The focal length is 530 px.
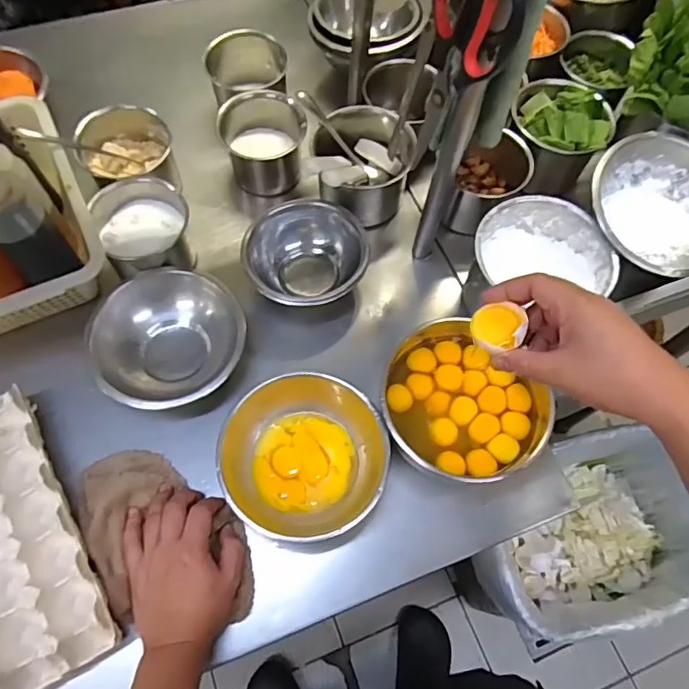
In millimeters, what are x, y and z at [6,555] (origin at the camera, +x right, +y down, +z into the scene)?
(-316, 196, 490)

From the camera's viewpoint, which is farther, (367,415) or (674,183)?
(674,183)

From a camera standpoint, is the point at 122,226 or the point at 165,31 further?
the point at 165,31

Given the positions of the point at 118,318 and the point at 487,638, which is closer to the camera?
the point at 118,318

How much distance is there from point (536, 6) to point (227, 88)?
0.477 metres

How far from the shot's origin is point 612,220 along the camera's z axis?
0.700 metres

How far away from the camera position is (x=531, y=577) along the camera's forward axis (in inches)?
40.49

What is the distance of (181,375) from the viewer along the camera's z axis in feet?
2.087

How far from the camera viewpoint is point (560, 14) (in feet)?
2.646

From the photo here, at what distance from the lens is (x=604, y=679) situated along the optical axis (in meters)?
1.279

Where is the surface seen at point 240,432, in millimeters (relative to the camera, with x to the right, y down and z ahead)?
(-106, 90, 533)

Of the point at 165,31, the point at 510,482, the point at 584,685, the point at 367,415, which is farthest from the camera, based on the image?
the point at 584,685

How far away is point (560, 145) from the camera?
2.263ft

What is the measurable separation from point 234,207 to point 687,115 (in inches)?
24.33

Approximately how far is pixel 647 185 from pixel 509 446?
15.68 inches

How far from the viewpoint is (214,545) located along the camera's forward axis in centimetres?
52.9

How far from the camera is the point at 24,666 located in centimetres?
47.0

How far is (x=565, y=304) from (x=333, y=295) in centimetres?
34.9

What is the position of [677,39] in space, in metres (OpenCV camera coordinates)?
(0.423, -0.388, 0.667)

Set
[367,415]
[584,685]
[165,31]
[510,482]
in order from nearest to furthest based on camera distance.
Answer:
1. [367,415]
2. [510,482]
3. [165,31]
4. [584,685]

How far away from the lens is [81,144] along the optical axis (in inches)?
27.10

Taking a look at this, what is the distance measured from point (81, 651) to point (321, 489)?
0.262 metres

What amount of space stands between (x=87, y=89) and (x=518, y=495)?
0.903 m
